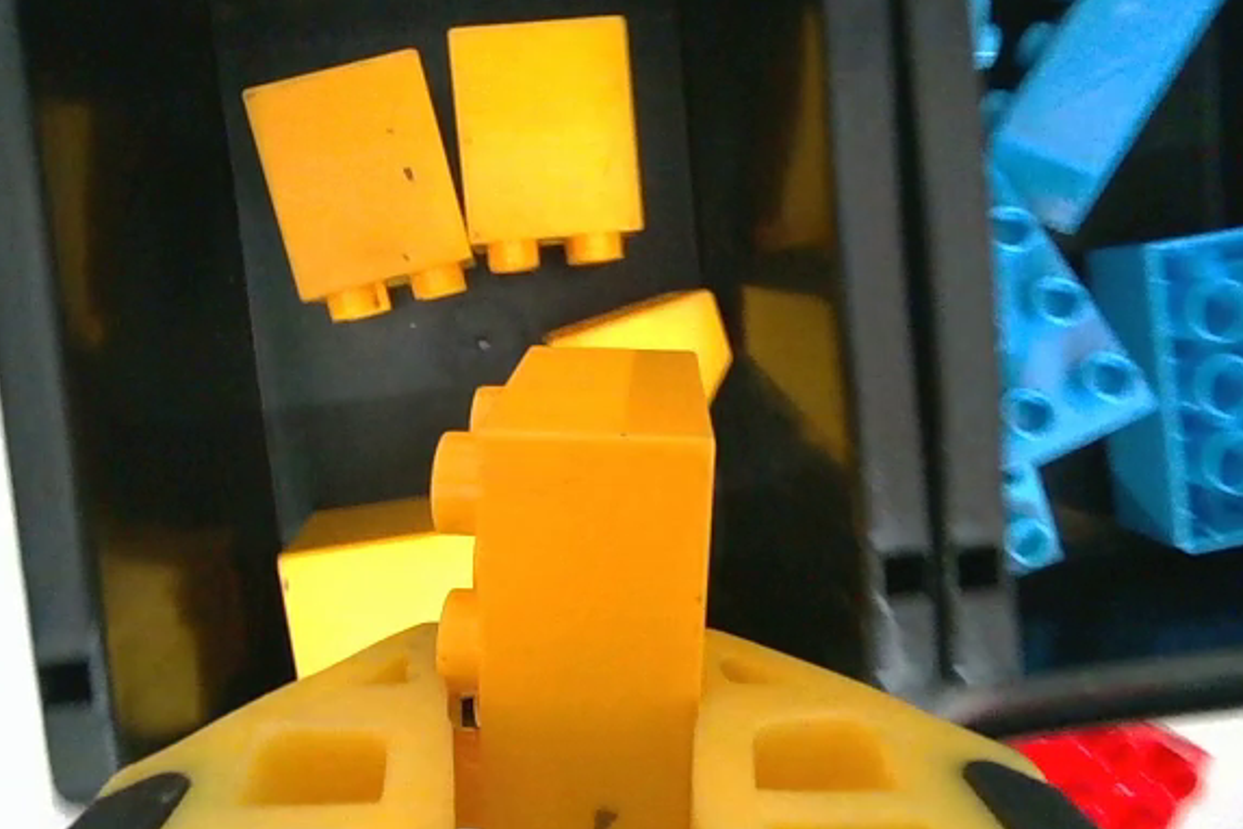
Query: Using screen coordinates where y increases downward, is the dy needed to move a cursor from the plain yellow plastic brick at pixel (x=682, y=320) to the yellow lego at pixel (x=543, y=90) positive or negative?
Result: negative
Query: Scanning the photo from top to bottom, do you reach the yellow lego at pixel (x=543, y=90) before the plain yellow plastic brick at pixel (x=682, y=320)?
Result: yes
